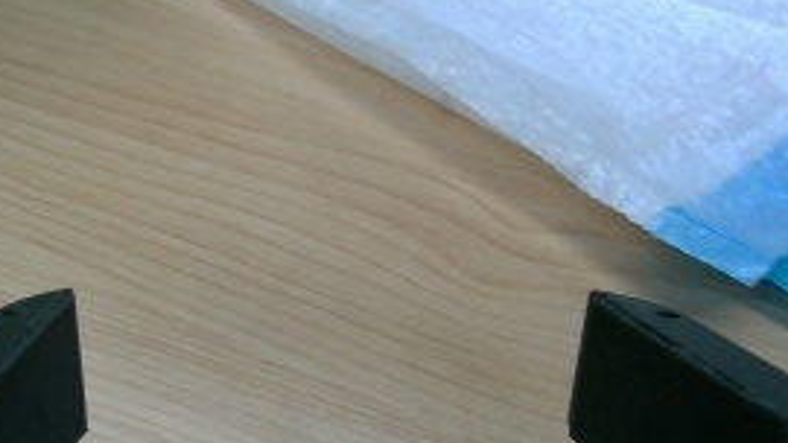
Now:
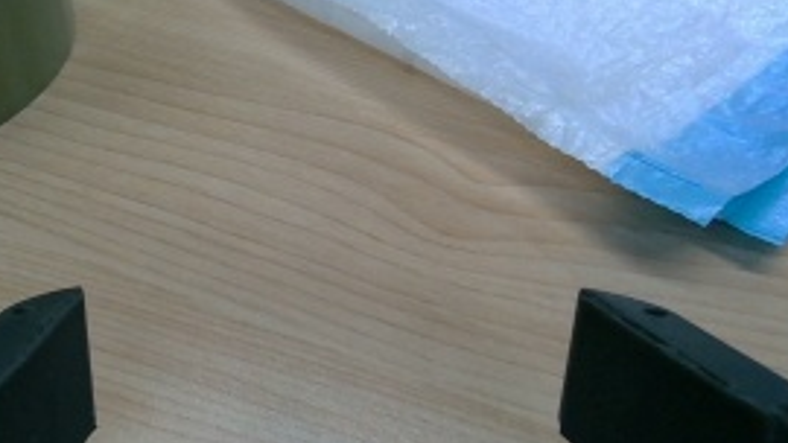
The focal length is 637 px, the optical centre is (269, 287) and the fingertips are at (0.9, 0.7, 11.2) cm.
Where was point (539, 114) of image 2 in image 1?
[580, 164]
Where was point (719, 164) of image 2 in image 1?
[762, 221]
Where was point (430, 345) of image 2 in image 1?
[470, 397]
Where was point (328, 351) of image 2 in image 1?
[366, 398]
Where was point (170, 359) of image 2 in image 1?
[209, 402]
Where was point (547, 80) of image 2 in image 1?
[586, 128]
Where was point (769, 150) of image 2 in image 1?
out of view
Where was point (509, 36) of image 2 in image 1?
[548, 82]
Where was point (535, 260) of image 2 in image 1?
[574, 312]
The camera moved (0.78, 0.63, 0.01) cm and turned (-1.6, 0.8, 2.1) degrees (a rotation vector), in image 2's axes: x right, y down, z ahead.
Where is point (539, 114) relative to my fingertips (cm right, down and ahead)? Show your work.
In image 1: (580, 164)
Lens distortion: small
With the camera's turn undone = (580, 164) rotated by (1.6, -0.8, -2.1) degrees = (566, 135)
Disparity in x = 566 - 539 = 27 px
Pixels from centre = 566 - 269 = 297 px
Depth = (focal length * move right - pixels from centre * move ahead) / disparity = (637 * 0.78 - 297 * 0.01) / 27 = (496.86 - 2.97) / 27 = 493.89 / 27 = 18.3 cm
Right of the camera = (x - centre x) * depth / focal length = (539 - 269) * 18.3 / 637 = 7.8 cm
Down from the camera = (y - centre y) * depth / focal length = (114 - 287) * 18.3 / 637 = -5.0 cm
Offset = (right, down, depth) - fingertips = (7.8, -5.0, 18.3) - (0.9, 0.7, 11.2) = (6.9, -5.7, 7.1) cm
Between the fingers? no
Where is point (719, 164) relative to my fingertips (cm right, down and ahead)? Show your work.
In image 1: (762, 221)
Lens distortion: small
With the camera's turn undone = (762, 221) rotated by (1.6, -0.8, -2.1) degrees = (747, 186)
Disparity in x = 747 - 719 = 28 px
Pixels from centre = 747 - 269 = 478 px
Depth = (focal length * move right - pixels from centre * move ahead) / disparity = (637 * 0.78 - 478 * 0.01) / 28 = (496.86 - 4.78) / 28 = 492.08 / 28 = 17.6 cm
Right of the camera: about 12.6 cm
Down from the camera: about -3.4 cm
Offset = (right, down, depth) - fingertips = (12.6, -3.4, 17.6) - (0.9, 0.7, 11.2) = (11.7, -4.1, 6.4) cm
Between the fingers? no
